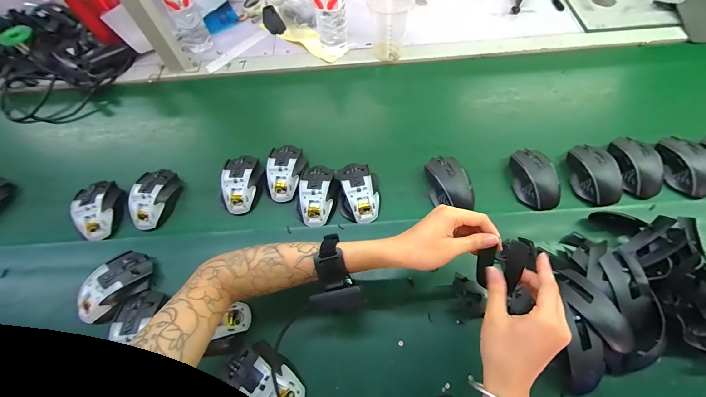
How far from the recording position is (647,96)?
25.38 inches

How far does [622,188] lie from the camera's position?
0.511 meters

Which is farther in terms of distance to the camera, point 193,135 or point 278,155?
point 193,135

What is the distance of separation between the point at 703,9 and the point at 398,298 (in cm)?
100.3

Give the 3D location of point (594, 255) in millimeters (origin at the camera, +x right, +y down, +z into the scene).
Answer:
(356, 85, 447)

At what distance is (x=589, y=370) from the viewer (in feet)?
1.265

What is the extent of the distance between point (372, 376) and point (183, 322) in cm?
25.9

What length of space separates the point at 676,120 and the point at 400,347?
71.9 centimetres

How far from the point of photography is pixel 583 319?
1.312 ft

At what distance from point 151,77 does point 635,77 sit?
1106 mm

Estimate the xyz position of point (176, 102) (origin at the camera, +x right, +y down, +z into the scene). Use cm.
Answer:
(-40.6, -22.1, 69.7)

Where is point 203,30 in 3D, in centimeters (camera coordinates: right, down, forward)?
(-36.3, -40.7, 73.4)

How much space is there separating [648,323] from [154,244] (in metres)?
0.768

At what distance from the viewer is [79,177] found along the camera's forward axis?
642mm

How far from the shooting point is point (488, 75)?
27.26 inches

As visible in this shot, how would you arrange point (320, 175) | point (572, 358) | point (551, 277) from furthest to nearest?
point (320, 175) > point (572, 358) > point (551, 277)

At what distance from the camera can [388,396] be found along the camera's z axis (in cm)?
40.9

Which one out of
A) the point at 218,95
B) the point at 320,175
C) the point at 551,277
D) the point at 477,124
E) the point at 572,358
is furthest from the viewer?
the point at 218,95

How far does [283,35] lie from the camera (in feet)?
2.550

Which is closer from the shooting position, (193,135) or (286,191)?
(286,191)

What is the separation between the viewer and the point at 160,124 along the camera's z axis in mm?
679

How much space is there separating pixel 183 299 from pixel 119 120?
0.577 m

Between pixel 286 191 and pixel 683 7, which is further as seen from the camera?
pixel 683 7
